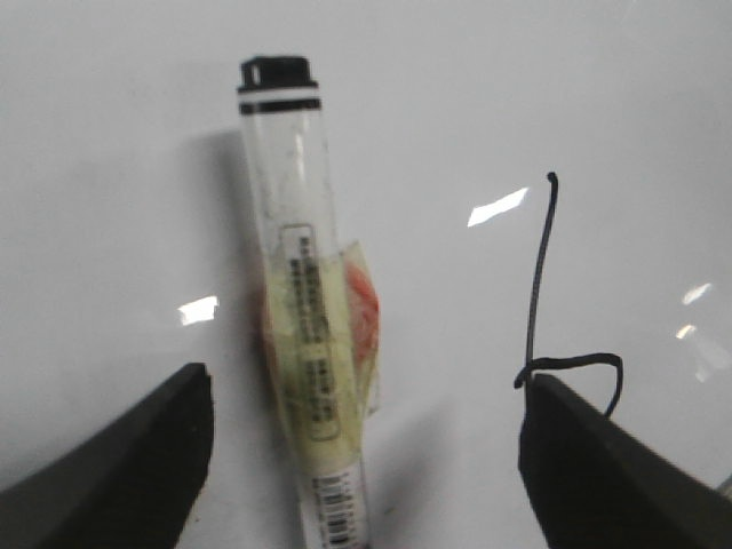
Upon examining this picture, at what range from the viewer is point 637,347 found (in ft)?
0.718

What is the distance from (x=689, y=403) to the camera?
0.785 ft

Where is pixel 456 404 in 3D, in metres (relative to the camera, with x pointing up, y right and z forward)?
(-0.048, 0.028, 0.176)

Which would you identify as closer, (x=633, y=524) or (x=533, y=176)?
(x=633, y=524)

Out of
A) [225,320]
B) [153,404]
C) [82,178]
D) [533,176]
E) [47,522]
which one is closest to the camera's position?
[47,522]

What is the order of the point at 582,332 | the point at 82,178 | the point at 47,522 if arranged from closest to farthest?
the point at 47,522 → the point at 82,178 → the point at 582,332

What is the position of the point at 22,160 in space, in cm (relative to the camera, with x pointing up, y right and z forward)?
(1.8, -6.7, 11.1)

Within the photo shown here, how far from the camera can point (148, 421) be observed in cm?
8.9

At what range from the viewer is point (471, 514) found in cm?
18.6

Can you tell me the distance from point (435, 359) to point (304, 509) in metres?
0.057

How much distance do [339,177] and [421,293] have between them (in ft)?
0.141

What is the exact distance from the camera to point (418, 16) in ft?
0.495

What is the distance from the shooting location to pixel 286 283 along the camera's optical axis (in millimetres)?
115

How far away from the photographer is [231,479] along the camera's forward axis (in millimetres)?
144

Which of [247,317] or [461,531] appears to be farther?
[461,531]

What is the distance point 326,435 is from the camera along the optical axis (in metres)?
0.124

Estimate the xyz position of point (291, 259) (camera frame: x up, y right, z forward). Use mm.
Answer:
(-2, -15, 114)

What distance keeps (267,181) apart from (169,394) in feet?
0.141

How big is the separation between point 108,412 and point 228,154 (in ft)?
0.208

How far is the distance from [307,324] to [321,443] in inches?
1.12

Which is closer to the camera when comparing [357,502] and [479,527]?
[357,502]

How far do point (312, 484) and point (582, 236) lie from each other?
125 millimetres

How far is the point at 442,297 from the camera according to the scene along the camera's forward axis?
167 millimetres
